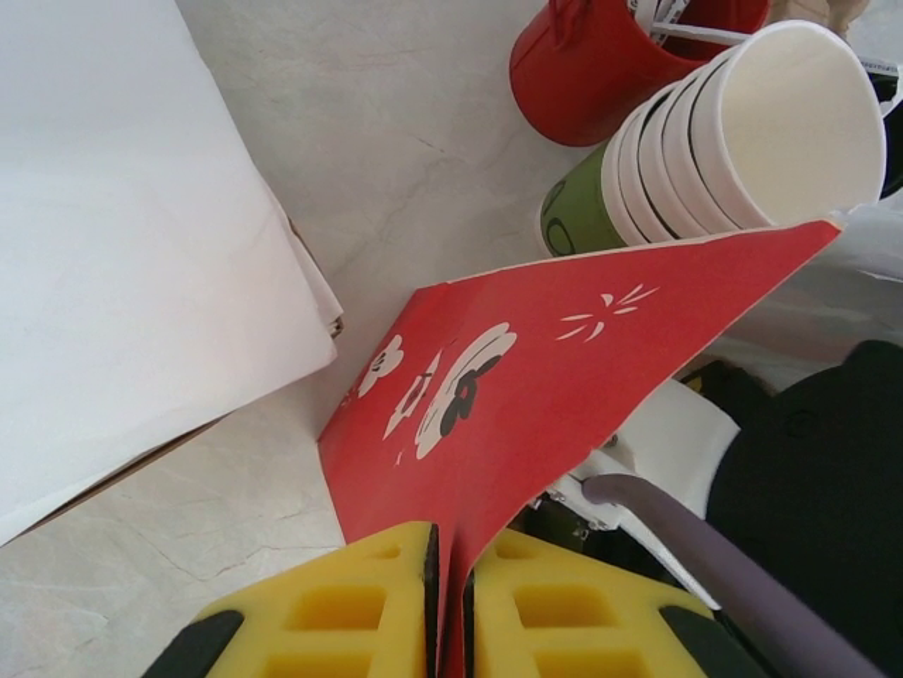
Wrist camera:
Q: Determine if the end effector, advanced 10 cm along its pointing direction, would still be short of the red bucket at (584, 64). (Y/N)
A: Y
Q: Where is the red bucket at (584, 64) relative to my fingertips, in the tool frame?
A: Right: 8 cm, up: 8 cm, forward: 27 cm
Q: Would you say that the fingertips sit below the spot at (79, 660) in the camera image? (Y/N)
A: N
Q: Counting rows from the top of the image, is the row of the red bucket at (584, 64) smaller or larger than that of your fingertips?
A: Smaller
